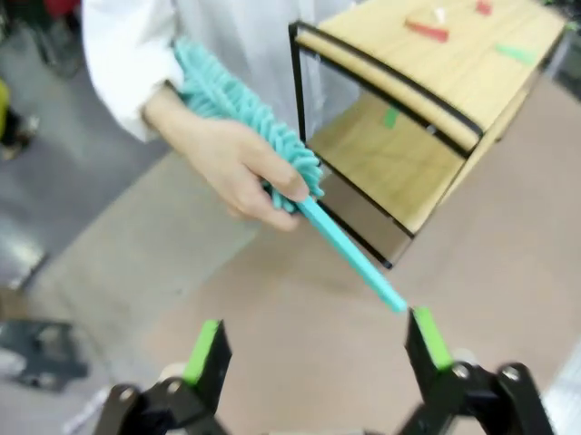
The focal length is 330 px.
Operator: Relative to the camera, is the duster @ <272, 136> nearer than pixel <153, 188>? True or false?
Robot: true
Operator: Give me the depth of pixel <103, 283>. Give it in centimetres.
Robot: About 154.2 cm.
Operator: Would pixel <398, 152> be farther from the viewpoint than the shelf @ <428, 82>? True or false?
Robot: true
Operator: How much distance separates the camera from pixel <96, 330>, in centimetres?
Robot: 143.3 cm.
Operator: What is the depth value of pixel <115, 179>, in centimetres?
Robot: About 175.2 cm from the camera.
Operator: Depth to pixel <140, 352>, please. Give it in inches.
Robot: Estimated at 54.5 in.
